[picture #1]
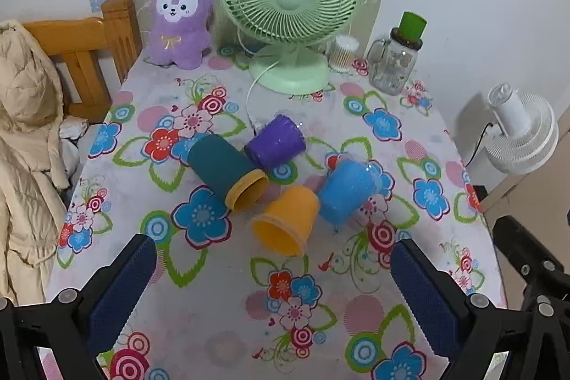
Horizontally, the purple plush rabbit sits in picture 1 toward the left.
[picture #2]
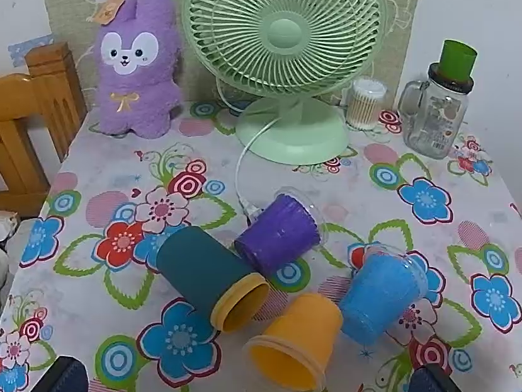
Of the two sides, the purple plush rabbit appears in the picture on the left.
